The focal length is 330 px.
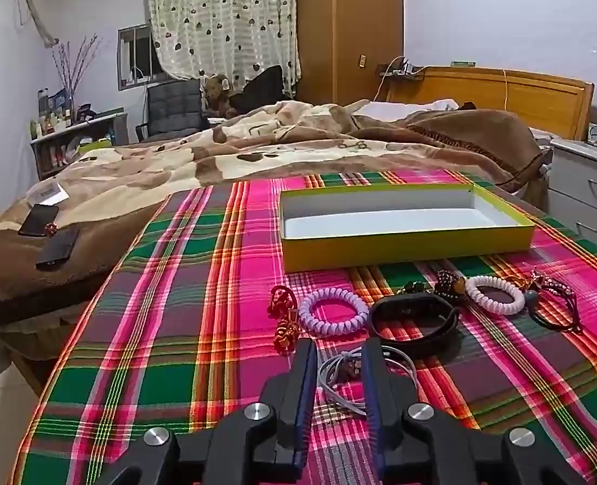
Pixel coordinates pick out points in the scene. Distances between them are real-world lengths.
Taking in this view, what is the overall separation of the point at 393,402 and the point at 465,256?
0.918 ft

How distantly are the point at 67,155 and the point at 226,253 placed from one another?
2429 millimetres

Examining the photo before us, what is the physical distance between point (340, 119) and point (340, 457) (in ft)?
4.969

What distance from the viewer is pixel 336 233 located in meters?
0.373

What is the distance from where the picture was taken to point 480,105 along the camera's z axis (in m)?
1.422

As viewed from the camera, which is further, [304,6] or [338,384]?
[304,6]

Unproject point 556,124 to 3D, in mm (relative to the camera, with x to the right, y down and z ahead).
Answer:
(1058, -524, 1017)

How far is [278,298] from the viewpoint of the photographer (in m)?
0.248

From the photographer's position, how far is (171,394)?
182mm

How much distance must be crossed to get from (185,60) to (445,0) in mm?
1960

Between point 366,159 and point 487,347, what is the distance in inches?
31.43

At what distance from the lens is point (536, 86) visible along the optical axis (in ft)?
3.535

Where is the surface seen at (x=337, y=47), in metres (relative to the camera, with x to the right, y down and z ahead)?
(0.219, -1.306, 1.927)

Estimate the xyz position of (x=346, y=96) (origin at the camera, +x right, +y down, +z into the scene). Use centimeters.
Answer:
(29.9, -99.8, 208.6)

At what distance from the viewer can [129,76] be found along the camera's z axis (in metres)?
2.269

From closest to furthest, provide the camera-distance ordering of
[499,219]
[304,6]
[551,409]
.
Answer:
[551,409] → [499,219] → [304,6]

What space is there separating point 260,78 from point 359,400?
109.88 inches

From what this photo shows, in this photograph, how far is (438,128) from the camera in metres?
1.090

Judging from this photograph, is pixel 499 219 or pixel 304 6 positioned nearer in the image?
pixel 499 219

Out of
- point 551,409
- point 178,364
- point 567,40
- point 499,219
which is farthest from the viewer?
point 567,40

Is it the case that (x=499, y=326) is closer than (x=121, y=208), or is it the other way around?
(x=499, y=326)

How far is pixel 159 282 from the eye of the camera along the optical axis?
0.303m

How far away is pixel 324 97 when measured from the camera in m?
2.211
